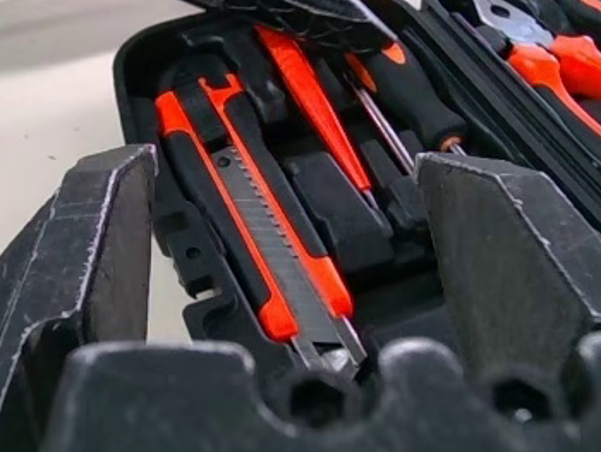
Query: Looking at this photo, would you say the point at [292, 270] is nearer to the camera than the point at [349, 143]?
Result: Yes.
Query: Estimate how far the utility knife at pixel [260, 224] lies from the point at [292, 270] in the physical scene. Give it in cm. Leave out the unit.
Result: 2.2
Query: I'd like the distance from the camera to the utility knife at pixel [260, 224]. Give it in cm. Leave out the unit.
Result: 23.7
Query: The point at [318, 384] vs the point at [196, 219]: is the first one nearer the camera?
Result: Yes.
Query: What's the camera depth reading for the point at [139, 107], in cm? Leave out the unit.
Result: 27.8
